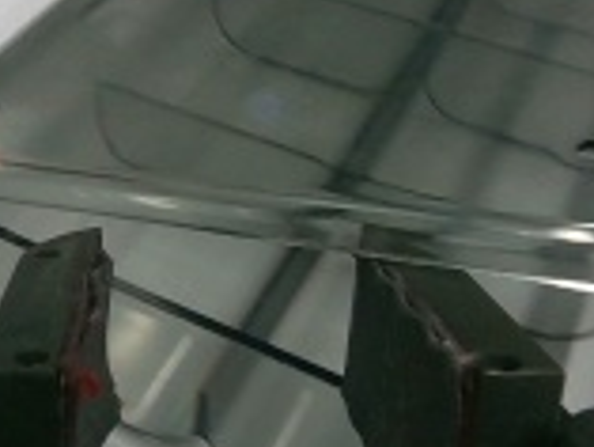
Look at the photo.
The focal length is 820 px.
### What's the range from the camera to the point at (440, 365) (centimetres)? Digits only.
8.1

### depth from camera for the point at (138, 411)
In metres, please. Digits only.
0.148

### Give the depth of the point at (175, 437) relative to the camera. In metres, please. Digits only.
0.155

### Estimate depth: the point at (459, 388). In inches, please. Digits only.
3.0

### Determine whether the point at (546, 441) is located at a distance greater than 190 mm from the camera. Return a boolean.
false

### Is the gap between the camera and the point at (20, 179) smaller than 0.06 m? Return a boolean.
false

